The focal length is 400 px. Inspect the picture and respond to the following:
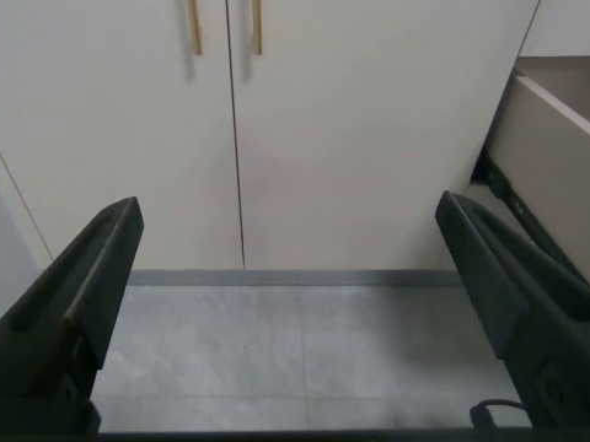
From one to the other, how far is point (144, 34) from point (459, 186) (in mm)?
572

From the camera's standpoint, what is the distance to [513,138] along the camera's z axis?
2.121ft

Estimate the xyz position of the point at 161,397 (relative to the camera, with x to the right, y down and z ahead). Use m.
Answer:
(-0.264, 0.348, 0.767)

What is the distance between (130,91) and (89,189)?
0.712 feet

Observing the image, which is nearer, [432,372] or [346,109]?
[346,109]

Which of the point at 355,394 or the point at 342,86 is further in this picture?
the point at 355,394

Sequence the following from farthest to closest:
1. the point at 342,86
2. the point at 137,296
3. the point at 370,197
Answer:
the point at 137,296, the point at 370,197, the point at 342,86

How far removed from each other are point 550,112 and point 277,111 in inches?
14.71

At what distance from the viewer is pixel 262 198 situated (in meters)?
0.736

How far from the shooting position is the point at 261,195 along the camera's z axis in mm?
733

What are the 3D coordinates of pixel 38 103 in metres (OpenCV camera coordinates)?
(-0.394, -0.181, 0.584)

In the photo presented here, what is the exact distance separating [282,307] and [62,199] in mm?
521

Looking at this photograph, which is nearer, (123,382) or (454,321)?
(123,382)

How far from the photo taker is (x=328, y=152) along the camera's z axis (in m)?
0.680

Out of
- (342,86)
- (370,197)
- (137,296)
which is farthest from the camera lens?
(137,296)

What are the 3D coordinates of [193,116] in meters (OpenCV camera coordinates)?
(-0.160, -0.165, 0.620)

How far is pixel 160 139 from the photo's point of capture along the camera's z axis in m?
0.642

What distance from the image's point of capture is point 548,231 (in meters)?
0.572

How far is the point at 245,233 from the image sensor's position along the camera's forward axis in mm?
793

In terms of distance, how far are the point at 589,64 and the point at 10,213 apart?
104.3 cm

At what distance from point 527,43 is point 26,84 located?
0.722 metres

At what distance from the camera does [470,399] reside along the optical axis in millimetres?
807

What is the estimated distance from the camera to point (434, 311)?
0.955 metres
